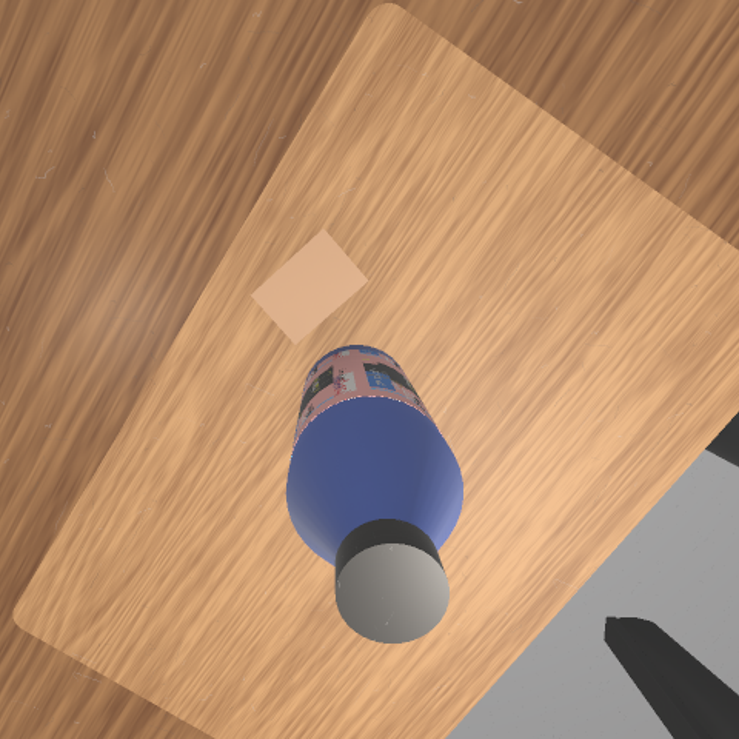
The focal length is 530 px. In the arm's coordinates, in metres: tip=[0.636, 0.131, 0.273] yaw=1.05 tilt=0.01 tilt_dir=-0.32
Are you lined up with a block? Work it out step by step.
Block: pixel (310, 287)
Going straight down, the gripper lands at: (314, 352)
Error right in the picture ≈ -0.001 m
Error up in the picture ≈ 0.042 m
Picture right, in the arm's axes = (cos(yaw), sin(yaw)) = (cos(1.05), sin(1.05)) = (0.498, 0.867)
Picture up, in the arm's axes = (-sin(yaw), cos(yaw)) = (-0.867, 0.498)
Move = error right · picture right + error up · picture up = -0.001 · (0.498, 0.867) + 0.042 · (-0.867, 0.498) = (-0.037, 0.020) m
Target = tip + move = (0.636, 0.131) + (-0.037, 0.020) = (0.599, 0.151) m
Distance to move = √((-0.037)² + 0.020²) = 0.042 m
Lined up (within 0.02 m)? 0.042 ≥ 0.02, so no
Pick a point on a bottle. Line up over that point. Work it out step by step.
Bottle: pixel (374, 493)
Going straight down, the gripper lands at: (314, 352)
Error right in the picture ≈ 0.022 m
Error up in the picture ≈ -0.013 m
Picture right, in the arm's axes = (cos(yaw), sin(yaw)) = (cos(1.05), sin(1.05)) = (0.498, 0.867)
Picture up, in the arm's axes = (-sin(yaw), cos(yaw)) = (-0.867, 0.498)
Move = error right · picture right + error up · picture up = 0.022 · (0.498, 0.867) + (-0.013) · (-0.867, 0.498) = (0.022, 0.013) m
Target = tip + move = (0.636, 0.131) + (0.022, 0.013) = (0.658, 0.144) m
Distance to move = √(0.022² + 0.013²) = 0.026 m
Already lined up (within 0.02 m)? 0.026 ≥ 0.02, so no
